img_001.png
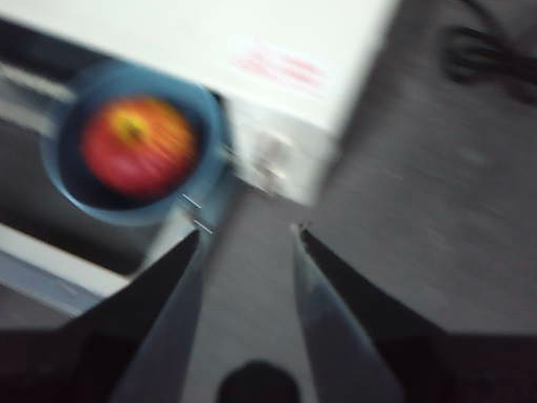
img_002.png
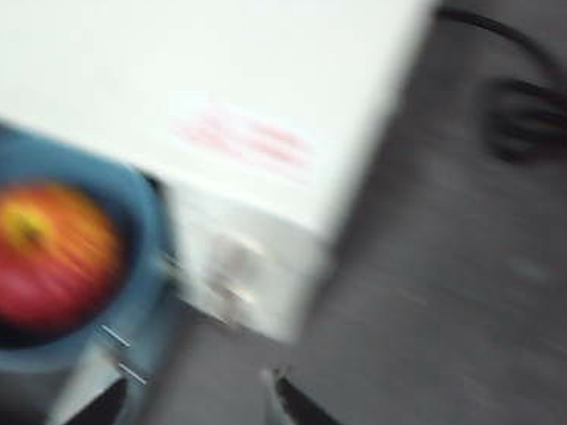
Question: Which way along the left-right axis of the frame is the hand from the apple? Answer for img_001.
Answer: right

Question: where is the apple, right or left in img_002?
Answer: left

